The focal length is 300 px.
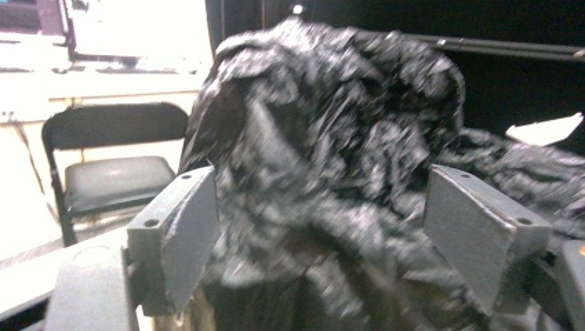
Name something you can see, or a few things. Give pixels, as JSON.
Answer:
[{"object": "blurred bag", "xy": [331, 138]}]

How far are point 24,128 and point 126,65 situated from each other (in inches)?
25.95

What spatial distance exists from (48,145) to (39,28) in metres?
0.819

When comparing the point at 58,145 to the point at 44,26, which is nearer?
the point at 58,145

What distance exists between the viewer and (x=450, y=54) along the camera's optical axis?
1186mm

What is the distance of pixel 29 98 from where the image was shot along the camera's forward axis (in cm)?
119.1

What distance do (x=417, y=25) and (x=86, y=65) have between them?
5.278 feet

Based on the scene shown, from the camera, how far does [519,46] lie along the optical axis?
1051 mm

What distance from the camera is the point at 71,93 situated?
1.298 meters

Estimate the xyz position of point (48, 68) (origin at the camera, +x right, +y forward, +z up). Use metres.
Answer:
(-1.145, 1.395, 0.459)

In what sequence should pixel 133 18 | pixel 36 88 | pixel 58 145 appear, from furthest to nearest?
pixel 133 18 → pixel 36 88 → pixel 58 145

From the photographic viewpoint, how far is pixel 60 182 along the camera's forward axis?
1.008 meters

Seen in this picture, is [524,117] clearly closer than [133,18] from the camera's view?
Yes

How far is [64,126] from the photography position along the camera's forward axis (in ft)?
2.917

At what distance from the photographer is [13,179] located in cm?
121.6

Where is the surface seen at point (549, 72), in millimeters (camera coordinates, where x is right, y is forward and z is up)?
(890, 1029, 324)

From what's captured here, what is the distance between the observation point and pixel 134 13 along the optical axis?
5.312 ft

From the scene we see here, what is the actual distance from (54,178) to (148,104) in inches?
15.74
